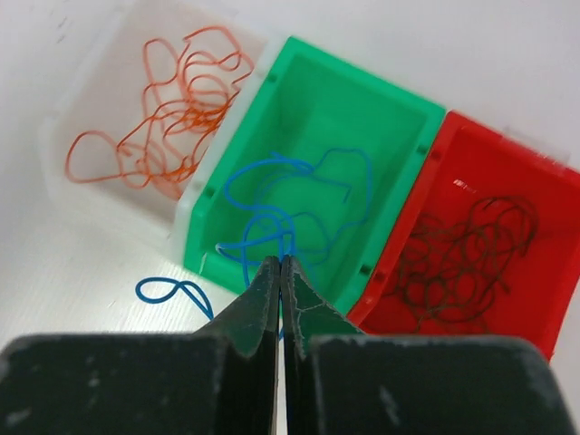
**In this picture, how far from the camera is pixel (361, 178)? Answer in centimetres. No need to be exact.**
Approximately 33 centimetres.

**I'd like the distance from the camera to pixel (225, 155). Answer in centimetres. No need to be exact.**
Approximately 26 centimetres.

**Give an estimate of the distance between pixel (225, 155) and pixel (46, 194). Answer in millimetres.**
Approximately 183 millimetres.

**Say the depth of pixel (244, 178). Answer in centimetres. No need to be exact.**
Approximately 31 centimetres.

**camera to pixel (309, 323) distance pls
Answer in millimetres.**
Approximately 83 millimetres.

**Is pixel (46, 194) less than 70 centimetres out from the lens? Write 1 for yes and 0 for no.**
1

